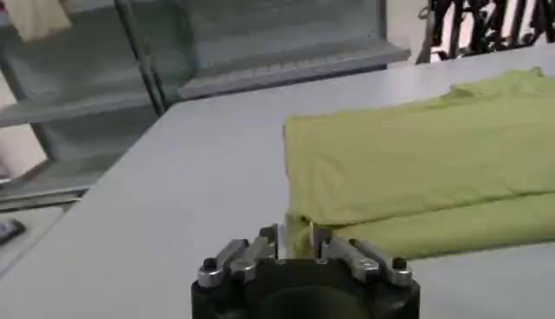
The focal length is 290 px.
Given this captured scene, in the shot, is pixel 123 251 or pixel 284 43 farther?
pixel 284 43

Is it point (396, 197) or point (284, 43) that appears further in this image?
point (284, 43)

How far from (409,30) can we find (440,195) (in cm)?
138.1

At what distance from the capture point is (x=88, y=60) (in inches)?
56.29

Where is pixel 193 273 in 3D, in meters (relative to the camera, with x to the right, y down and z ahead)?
(-0.071, 0.093, 0.241)

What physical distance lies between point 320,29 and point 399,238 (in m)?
1.33

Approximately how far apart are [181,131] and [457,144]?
1.463 ft

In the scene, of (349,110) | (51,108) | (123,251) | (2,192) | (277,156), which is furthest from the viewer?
(2,192)

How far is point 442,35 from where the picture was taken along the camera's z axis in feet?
4.19

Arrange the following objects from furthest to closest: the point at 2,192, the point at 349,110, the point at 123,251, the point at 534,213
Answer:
the point at 2,192 → the point at 349,110 → the point at 123,251 → the point at 534,213

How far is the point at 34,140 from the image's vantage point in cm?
163.4

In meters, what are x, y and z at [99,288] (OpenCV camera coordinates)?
(-0.154, 0.108, 0.244)

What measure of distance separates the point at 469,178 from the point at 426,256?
113mm

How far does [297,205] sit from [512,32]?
140.5cm

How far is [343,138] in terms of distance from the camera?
0.39 m

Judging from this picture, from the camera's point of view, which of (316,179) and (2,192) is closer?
(316,179)

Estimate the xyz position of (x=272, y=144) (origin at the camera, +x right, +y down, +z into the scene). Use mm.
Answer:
(-8, -28, 428)

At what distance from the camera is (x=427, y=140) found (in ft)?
1.18

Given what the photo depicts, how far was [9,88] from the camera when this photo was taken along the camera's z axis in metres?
1.48

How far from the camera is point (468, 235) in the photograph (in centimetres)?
22.0

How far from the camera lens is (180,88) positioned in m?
1.16

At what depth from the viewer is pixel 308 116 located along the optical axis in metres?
0.48

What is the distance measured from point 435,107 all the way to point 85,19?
1581mm
